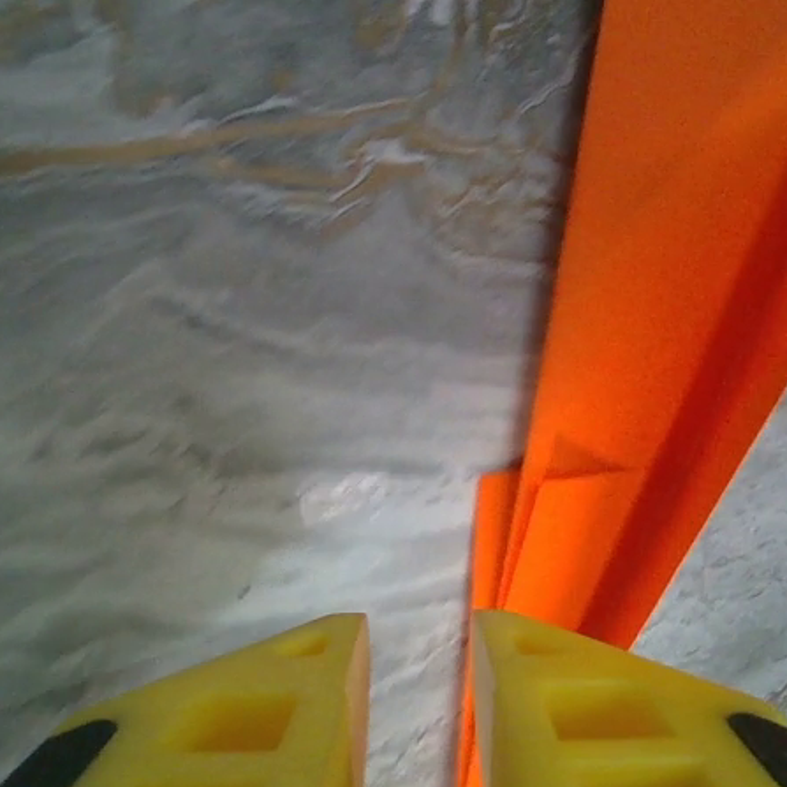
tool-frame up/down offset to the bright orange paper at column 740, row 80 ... 0.068 m up
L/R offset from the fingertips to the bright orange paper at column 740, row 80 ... 0.066 m right
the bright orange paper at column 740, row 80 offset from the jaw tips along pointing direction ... 0.086 m
